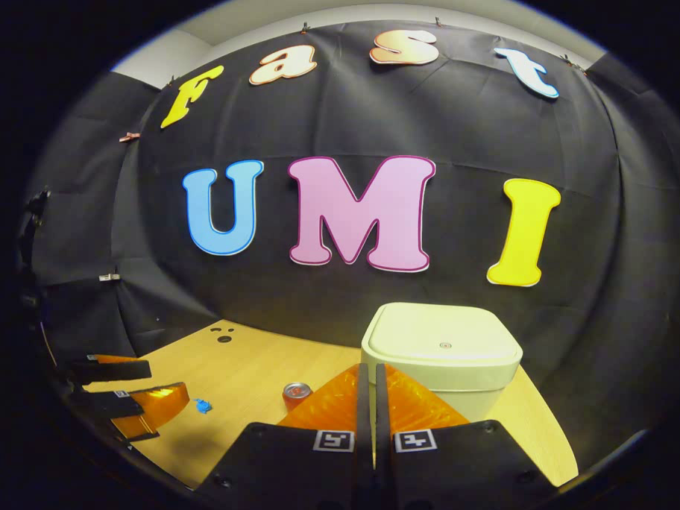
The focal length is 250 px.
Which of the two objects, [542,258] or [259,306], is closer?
[542,258]

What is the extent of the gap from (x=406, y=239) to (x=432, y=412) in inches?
19.02

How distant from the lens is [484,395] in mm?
190

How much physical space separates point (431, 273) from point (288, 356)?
50.5cm

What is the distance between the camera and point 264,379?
540 millimetres

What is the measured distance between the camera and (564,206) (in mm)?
379

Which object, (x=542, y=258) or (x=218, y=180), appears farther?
(x=218, y=180)

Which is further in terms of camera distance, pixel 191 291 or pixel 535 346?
pixel 191 291

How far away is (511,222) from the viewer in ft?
1.456

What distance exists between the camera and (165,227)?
0.645 m

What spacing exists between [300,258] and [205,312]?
0.562 metres

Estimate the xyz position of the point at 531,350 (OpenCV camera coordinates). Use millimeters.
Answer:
(574, 327, 497)

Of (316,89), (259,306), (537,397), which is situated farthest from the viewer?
(259,306)

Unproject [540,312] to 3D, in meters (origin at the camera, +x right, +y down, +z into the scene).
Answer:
(0.545, 0.174, 0.467)

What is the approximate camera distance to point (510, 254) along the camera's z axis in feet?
1.522

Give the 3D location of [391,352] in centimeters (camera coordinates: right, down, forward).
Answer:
(5.4, 11.8, 23.3)

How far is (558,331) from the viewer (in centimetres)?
44.8

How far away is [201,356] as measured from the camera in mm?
602

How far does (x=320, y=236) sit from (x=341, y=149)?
24.6 centimetres

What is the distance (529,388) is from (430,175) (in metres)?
0.651

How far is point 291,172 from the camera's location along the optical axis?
0.559 metres

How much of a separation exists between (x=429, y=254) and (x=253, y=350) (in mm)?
626

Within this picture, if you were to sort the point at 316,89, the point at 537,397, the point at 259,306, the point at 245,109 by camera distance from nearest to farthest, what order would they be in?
the point at 537,397, the point at 316,89, the point at 245,109, the point at 259,306
